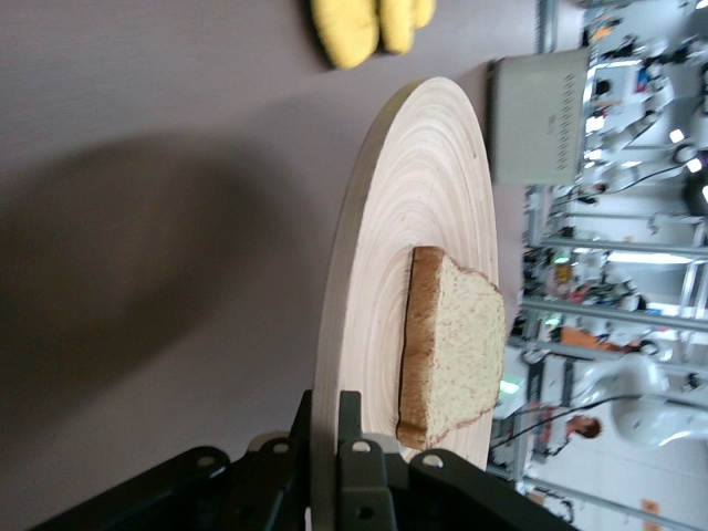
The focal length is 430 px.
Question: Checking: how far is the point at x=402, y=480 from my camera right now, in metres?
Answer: The depth is 0.112 metres.

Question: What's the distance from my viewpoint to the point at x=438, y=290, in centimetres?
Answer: 22.9 centimetres from the camera.

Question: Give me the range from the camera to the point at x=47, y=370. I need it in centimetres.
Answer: Somewhere near 17.9 centimetres.

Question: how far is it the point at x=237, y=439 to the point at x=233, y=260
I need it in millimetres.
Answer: About 123 millimetres.

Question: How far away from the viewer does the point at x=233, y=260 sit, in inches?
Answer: It's roughly 10.6 inches from the lens.

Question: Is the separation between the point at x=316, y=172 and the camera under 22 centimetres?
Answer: nope

